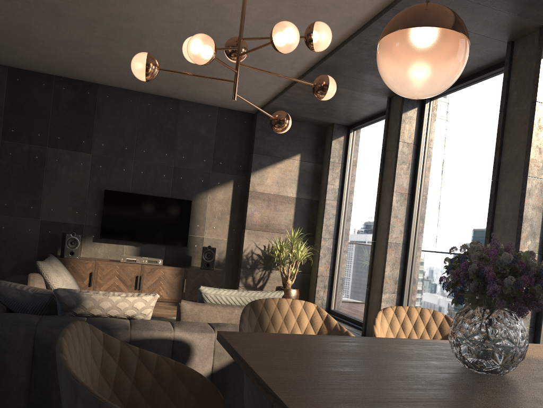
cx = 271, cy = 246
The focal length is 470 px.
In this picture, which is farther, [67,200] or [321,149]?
[321,149]

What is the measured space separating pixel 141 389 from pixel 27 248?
6.05m

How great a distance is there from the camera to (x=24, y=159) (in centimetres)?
649

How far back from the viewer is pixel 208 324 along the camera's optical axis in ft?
8.56

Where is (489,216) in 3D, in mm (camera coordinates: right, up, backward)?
(1895, 265, -4077)

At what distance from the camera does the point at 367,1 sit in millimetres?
3743

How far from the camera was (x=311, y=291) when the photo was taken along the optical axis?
762cm

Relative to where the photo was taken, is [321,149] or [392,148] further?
[321,149]

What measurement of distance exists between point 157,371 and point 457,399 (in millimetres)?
818

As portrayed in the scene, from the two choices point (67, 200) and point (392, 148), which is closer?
point (392, 148)

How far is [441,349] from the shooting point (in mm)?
1645

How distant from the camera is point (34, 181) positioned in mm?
6543

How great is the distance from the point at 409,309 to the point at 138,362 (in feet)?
4.60

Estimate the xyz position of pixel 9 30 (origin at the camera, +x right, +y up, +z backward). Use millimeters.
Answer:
(-2863, 2364, -5124)

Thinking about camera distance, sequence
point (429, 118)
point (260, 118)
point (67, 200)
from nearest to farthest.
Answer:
point (429, 118) → point (67, 200) → point (260, 118)

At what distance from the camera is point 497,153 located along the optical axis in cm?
406

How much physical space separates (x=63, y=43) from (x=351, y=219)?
14.5ft

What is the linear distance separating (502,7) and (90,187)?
5.52 metres

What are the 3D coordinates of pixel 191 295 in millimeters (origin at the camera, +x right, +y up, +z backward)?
(-1162, -695, -6776)

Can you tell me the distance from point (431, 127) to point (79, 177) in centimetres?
481

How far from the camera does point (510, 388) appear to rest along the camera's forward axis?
1.22 metres

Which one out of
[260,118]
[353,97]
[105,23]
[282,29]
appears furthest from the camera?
[260,118]

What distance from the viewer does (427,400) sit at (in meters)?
1.04
